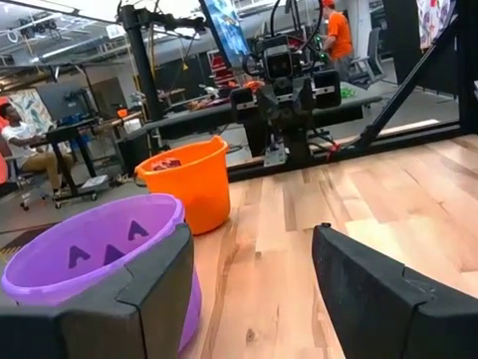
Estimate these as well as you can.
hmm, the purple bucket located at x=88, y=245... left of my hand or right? Left.
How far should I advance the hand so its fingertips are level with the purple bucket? About 24.4 centimeters along the axis.
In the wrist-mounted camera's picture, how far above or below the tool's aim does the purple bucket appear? That's 15.0 centimeters down, gripper frame.
